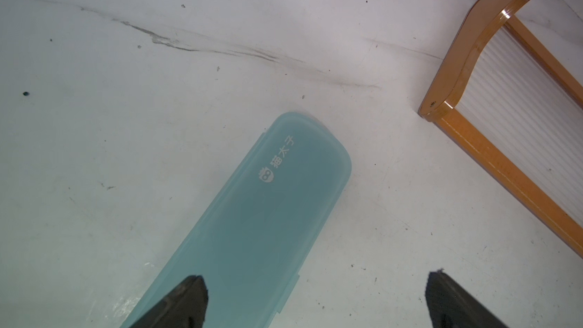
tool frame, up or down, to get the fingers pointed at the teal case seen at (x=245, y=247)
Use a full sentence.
In the gripper's frame, the vertical direction toward the teal case seen at (x=245, y=247) is down.

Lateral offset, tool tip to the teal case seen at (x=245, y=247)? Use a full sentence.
Relative to the jaws, the side-to-side position of the teal case is 4.0 cm left.

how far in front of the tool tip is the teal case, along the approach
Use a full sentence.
The along-axis distance from the fingertips to the teal case works out to 4.7 cm.

